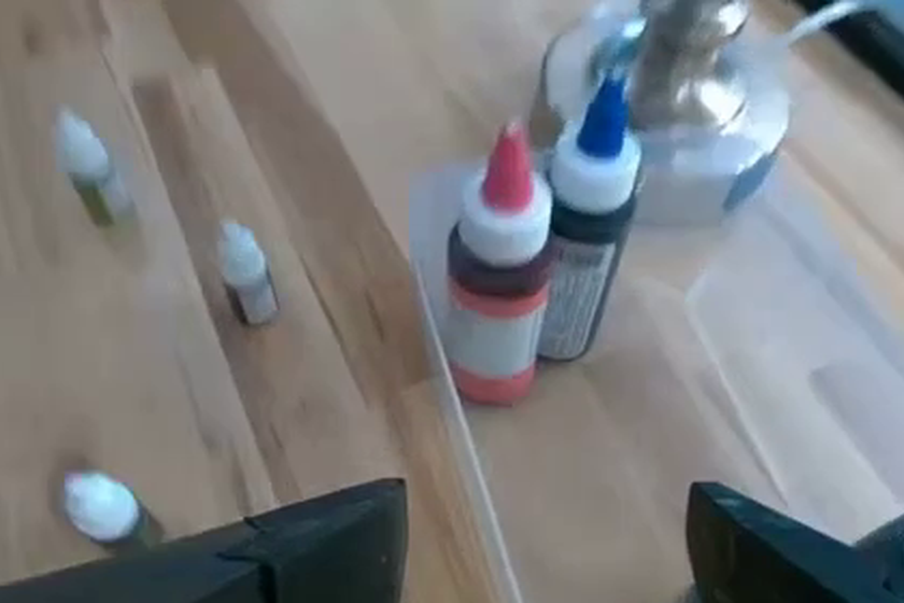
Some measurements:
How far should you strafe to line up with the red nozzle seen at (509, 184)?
0.006 metres left.

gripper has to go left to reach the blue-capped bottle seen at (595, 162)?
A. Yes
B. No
B

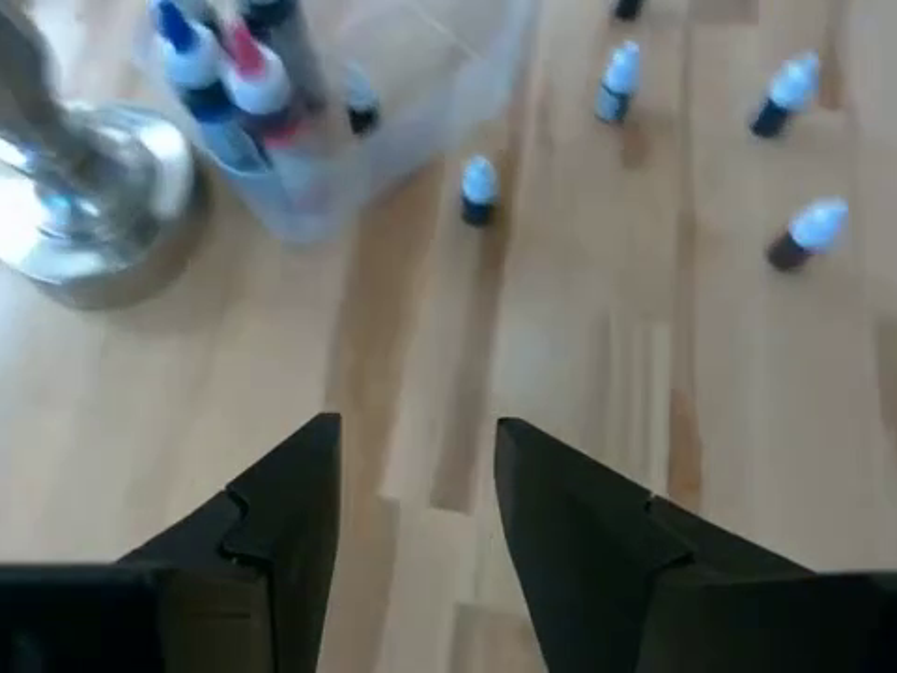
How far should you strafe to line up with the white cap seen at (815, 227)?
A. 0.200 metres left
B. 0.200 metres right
B

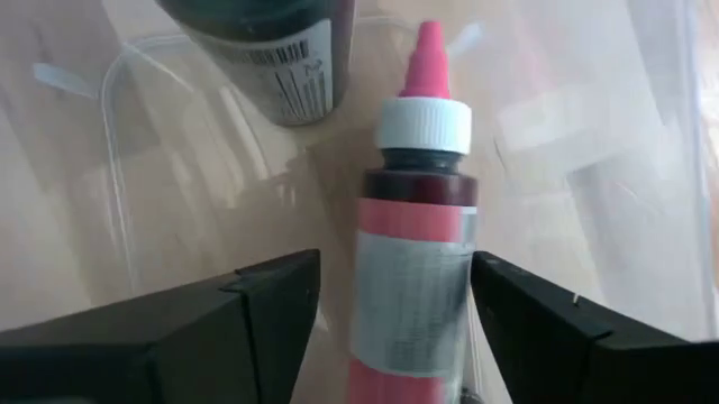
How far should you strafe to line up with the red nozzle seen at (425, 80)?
0.004 metres right.

